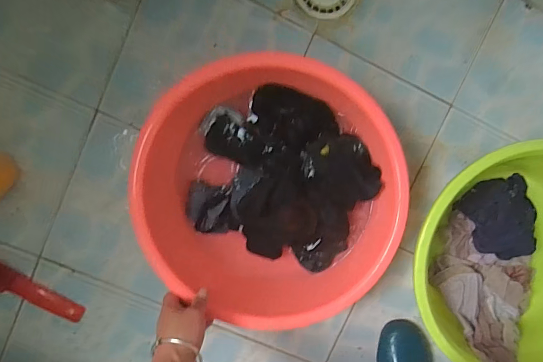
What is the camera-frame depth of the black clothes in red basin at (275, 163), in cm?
55.3
